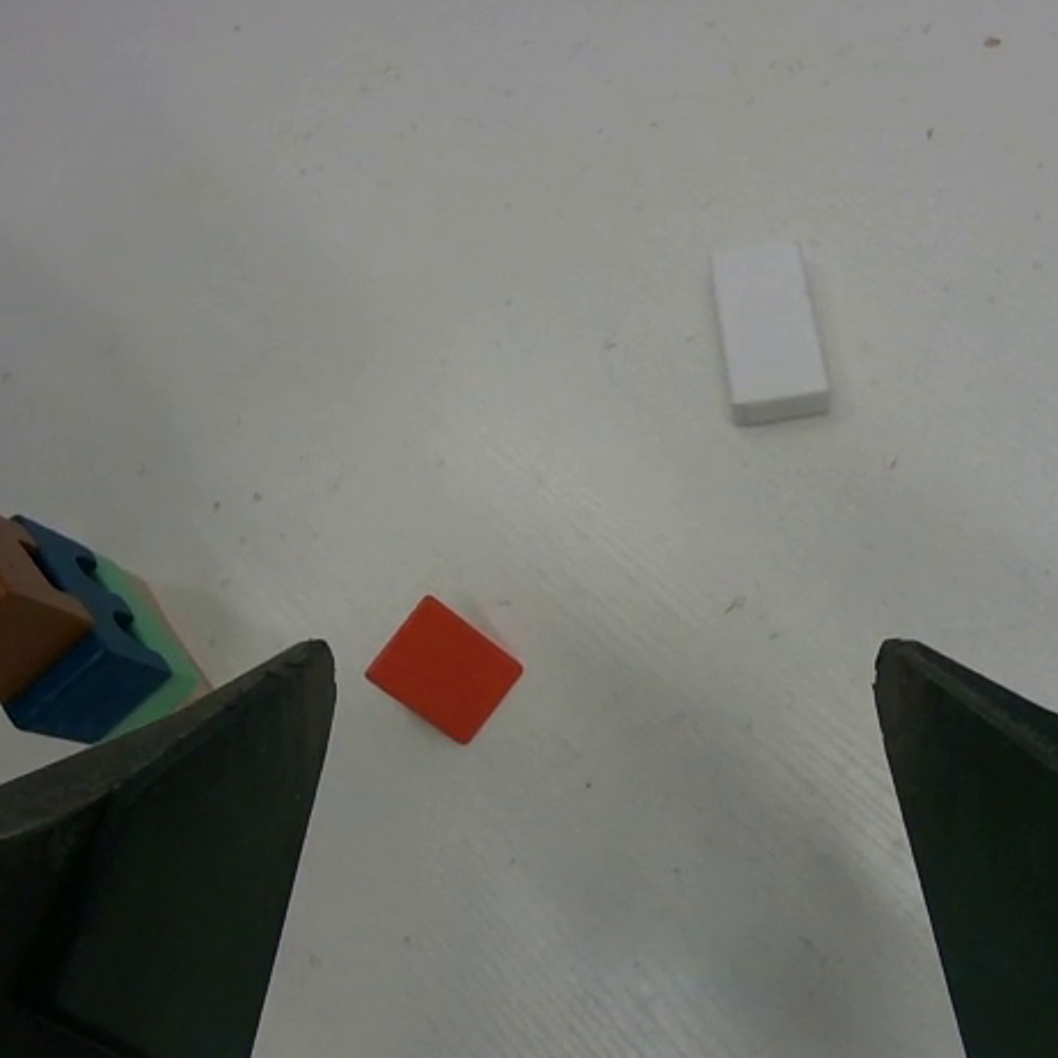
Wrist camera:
Prompt: Along the camera's left-right direction, which way would the white block seen at <770, 335> have to move to get farther from the red square block seen at <440, 665>: right or left?
(1) left (2) right
Response: (2)

Prompt: If the red square block seen at <440, 665> were shoved sideways into the white block seen at <770, 335>, which side of the red square block seen at <440, 665> would take the hit, right or left, as the camera sees it?
(1) right (2) left
Response: (1)

